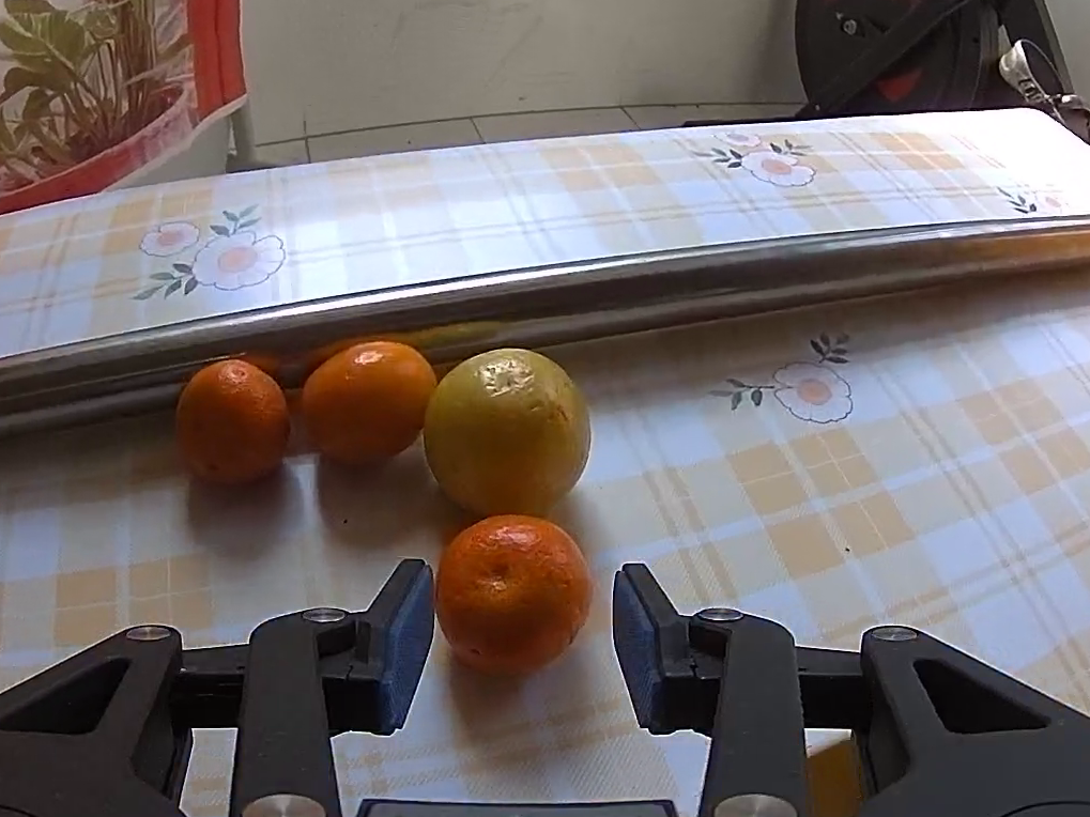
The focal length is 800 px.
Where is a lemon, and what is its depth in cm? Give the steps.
Position in the image: (507, 432)
Edge pixels: (423, 433), (589, 430)
Size in the image = √((589 - 423)² + (433 - 430)²) = 166 px
Actual size ≈ 4.5 cm
Distance = focal length × actual size / size in the image = 800 × 4.5 / 166 = 21.7 cm
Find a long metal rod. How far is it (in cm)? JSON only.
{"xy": [536, 307], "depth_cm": 26.6}
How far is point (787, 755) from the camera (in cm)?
6.9
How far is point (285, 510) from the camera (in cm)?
22.8
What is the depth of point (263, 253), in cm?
31.7
